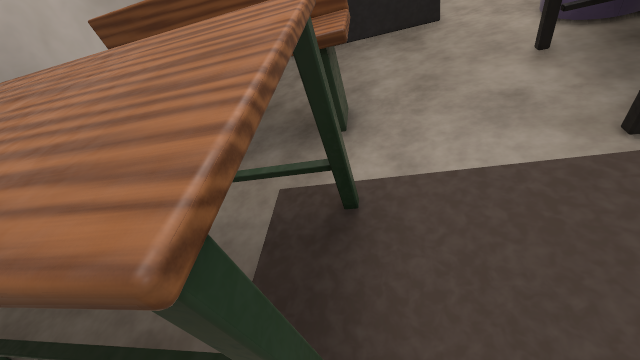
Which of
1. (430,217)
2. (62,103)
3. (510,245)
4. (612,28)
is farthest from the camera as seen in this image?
(612,28)

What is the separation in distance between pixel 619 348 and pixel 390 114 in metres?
1.210

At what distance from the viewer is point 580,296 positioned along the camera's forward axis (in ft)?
2.384

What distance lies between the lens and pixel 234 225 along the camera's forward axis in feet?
4.165

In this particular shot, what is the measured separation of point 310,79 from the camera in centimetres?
76.9

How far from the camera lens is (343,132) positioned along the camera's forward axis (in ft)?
5.096

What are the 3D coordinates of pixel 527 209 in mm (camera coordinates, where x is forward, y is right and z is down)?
(933, 681, 97)

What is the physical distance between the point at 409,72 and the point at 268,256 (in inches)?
57.39

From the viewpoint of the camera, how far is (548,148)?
1.104 meters

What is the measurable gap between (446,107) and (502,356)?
1.136m

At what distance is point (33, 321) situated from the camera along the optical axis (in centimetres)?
118.7

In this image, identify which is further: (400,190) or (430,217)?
(400,190)

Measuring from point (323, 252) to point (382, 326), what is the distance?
0.317 m

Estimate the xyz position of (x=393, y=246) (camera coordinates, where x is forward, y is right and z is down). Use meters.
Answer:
(0.969, 0.250, 0.227)

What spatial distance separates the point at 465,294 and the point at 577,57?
148.0cm

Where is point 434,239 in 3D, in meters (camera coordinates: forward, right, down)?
(0.946, 0.381, 0.198)

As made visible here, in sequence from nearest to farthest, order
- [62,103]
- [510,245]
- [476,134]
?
[62,103], [510,245], [476,134]

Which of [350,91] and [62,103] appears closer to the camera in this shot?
[62,103]

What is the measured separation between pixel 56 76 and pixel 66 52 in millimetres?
2618

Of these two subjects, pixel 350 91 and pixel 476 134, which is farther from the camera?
pixel 350 91

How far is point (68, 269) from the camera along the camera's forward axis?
18.9 cm

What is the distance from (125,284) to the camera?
16.9cm

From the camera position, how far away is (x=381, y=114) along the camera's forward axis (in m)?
1.578
